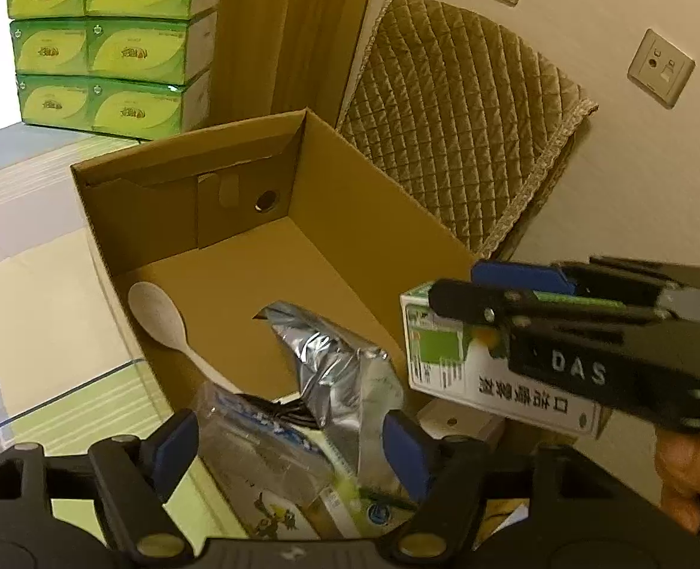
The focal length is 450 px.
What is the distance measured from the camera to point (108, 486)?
0.228 feet

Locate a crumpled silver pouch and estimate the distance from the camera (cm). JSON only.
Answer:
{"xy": [332, 363], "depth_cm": 26.9}

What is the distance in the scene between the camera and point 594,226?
66.2 centimetres

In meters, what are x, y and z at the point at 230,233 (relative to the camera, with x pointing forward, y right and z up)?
(0.427, -0.116, 0.051)

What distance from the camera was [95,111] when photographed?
47.1cm

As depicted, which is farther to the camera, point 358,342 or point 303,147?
point 303,147

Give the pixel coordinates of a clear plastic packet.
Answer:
[254, 442]

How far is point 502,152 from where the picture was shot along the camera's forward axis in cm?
65.8

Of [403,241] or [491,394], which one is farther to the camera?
[403,241]

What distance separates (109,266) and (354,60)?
2.426 ft

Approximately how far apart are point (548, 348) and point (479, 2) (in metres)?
0.729

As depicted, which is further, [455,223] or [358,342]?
[455,223]

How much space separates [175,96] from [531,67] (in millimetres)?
501

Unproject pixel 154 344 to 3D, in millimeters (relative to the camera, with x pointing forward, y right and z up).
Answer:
(331, -156, -47)

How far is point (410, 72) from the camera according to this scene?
733 mm

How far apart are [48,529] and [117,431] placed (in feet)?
0.889

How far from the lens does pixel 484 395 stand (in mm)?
196

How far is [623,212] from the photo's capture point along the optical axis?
612mm

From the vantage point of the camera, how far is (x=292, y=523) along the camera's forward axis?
9.43 inches

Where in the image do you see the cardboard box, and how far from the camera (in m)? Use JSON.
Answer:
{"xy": [363, 214], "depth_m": 0.374}

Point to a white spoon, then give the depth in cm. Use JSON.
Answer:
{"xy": [161, 315], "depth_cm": 33.9}
